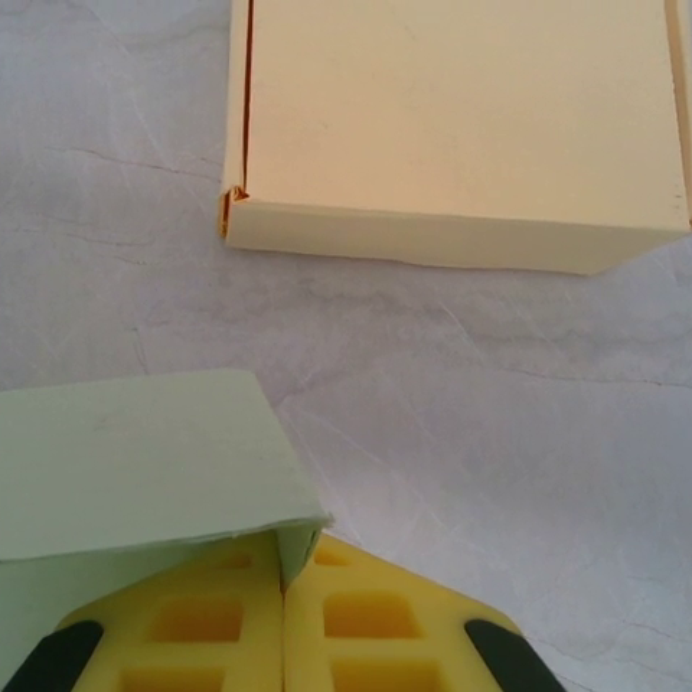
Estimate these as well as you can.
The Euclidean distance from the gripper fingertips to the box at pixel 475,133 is 14 cm.
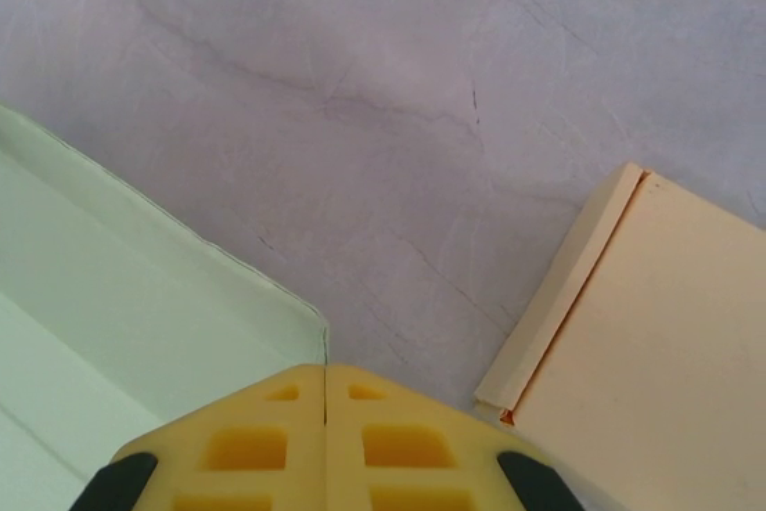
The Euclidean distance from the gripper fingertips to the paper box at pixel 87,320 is 15 cm.
